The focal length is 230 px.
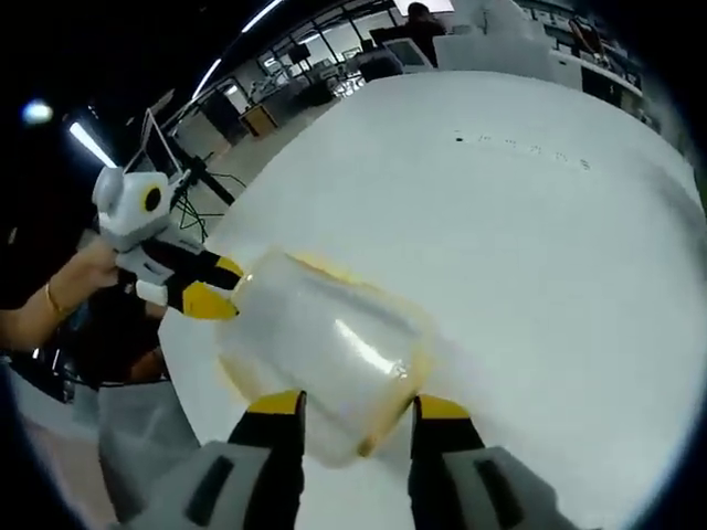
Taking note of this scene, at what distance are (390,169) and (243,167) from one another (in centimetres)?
383.7

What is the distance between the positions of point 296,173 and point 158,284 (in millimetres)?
381

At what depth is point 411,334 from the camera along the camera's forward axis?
0.190m

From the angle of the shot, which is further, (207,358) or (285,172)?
(285,172)

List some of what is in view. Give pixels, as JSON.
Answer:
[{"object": "container", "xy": [320, 348]}]

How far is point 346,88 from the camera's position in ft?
10.871

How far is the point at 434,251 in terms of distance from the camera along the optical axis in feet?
0.729

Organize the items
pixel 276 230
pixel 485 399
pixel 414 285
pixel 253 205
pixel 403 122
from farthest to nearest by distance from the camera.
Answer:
pixel 253 205
pixel 403 122
pixel 276 230
pixel 414 285
pixel 485 399

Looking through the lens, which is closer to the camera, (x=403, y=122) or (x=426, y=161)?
(x=426, y=161)

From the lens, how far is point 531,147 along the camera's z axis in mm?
234

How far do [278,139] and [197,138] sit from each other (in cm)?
274.0

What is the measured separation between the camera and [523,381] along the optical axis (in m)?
0.133

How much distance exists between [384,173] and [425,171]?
0.063 metres

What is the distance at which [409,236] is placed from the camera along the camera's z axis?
9.57 inches

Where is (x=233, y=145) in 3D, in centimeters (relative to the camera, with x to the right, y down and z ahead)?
(-296.7, -337.4, 439.6)

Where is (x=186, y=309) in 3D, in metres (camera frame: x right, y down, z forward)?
(-0.133, 0.021, 0.147)

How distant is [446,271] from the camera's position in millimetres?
207

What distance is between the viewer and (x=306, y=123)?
3.099 metres
